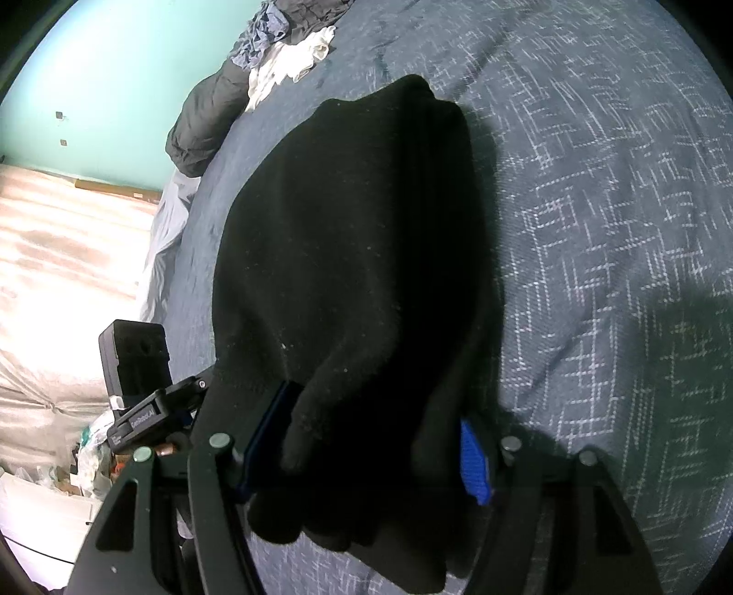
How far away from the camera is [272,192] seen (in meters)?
0.13

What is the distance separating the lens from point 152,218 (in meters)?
1.43

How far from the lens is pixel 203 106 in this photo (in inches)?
26.72

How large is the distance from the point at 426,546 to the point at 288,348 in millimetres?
105

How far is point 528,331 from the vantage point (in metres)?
0.09

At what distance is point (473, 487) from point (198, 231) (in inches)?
33.59

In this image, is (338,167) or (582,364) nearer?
(582,364)

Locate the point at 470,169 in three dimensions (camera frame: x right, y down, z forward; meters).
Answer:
(0.051, -0.069, 0.115)

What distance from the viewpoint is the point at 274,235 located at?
5.07 inches

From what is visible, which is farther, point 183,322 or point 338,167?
point 183,322

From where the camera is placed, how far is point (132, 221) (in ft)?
4.37

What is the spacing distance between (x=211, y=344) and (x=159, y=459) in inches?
13.99

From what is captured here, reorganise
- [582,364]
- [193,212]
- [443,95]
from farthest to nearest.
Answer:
[193,212]
[443,95]
[582,364]

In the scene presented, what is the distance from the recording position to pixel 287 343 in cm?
11.7

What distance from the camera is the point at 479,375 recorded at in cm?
10.4

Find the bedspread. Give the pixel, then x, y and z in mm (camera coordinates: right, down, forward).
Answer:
(595,228), at (85, -32, 75)

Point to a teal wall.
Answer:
(114, 91)

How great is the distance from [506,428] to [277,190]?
0.15 m

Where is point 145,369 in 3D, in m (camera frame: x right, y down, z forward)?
(-0.210, 0.054, 0.206)
